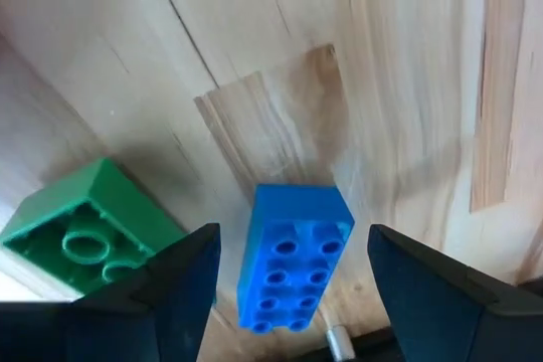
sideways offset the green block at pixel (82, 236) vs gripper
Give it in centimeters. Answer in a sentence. The side-to-side move that centers the gripper on the green block at pixel (82, 236) is 6.7 centimeters left.
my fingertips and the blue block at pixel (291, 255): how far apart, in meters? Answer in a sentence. The distance separating the blue block at pixel (291, 255) from the fingertips is 0.007 meters.
